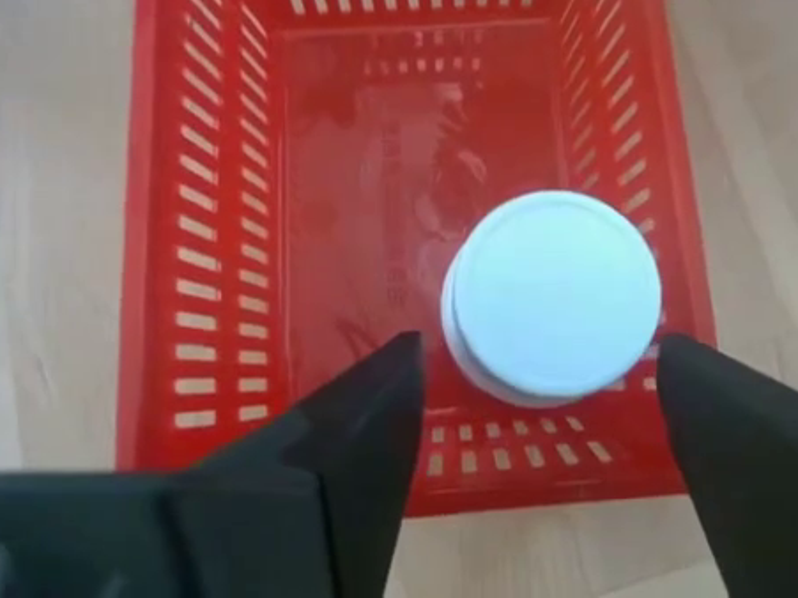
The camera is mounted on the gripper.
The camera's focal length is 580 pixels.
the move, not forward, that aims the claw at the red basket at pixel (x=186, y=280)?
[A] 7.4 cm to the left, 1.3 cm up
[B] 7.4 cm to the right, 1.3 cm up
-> A
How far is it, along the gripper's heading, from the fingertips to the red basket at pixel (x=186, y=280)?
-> 1.8 cm
